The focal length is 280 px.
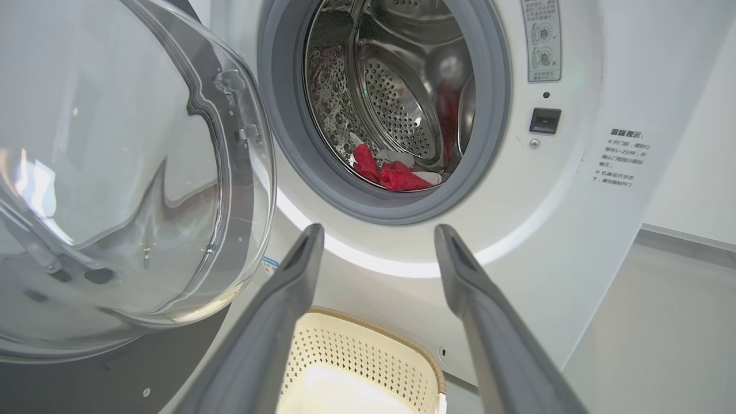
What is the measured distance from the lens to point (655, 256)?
0.679m

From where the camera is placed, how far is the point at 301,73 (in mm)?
408

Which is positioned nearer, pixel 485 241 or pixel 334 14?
pixel 485 241

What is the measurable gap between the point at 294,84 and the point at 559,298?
422 mm

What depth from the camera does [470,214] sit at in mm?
312

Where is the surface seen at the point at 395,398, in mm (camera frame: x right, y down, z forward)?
(47, 307, 441)

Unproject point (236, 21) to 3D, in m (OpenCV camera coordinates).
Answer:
(-0.160, -0.227, 0.342)

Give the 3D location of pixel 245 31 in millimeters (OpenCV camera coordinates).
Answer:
(-150, -215, 344)

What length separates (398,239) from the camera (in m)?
0.385

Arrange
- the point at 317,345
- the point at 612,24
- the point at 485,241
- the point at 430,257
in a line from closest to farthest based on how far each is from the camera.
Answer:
1. the point at 612,24
2. the point at 485,241
3. the point at 430,257
4. the point at 317,345

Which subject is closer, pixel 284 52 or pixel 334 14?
pixel 284 52

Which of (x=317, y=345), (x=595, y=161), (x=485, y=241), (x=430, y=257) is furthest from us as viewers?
(x=317, y=345)

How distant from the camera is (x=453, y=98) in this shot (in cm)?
58.3

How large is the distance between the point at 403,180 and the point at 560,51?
0.811 feet

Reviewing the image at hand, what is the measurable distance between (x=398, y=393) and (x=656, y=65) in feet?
1.615

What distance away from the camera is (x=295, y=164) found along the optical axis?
411 millimetres

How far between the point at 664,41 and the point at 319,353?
55.9cm

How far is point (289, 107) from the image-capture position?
0.398 metres

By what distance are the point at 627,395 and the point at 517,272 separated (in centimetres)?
38.1

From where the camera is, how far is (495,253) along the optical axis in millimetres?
305

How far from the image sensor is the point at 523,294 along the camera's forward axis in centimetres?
30.6

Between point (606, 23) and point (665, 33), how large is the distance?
34 millimetres

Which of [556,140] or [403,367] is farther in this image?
[403,367]
